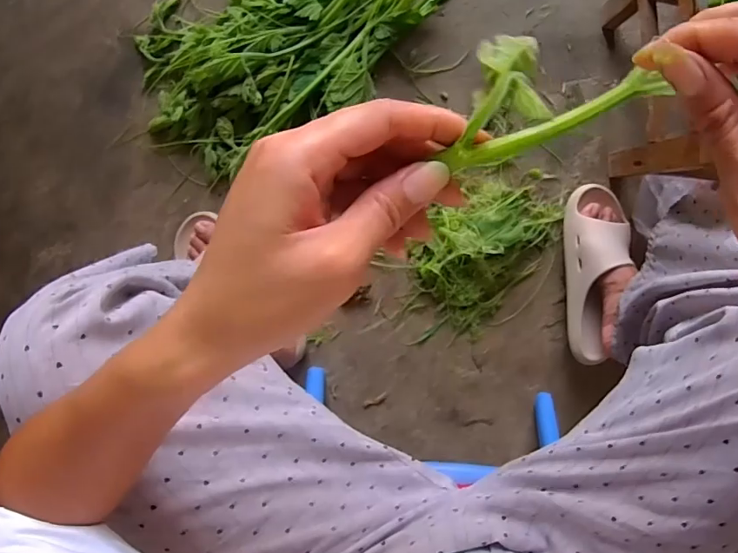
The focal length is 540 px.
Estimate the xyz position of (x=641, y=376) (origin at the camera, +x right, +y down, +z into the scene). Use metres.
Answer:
(0.230, 0.084, 0.407)

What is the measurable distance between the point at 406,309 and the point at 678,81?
633mm

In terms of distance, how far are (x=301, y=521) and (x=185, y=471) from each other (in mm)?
105

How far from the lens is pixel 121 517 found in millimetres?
324

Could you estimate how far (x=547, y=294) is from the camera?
29.77 inches

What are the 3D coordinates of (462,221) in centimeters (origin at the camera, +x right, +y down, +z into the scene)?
(12.5, -7.5, 70.9)

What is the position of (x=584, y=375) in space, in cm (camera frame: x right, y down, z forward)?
(33.8, 15.6, 78.5)

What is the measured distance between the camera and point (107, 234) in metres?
0.747

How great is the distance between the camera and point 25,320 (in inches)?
12.28

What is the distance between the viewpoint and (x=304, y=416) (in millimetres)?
444

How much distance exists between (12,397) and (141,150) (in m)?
0.524

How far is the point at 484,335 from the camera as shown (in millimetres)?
767

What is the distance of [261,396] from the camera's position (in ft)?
1.418

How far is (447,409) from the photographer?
774mm

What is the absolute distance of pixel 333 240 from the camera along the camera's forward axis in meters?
0.184
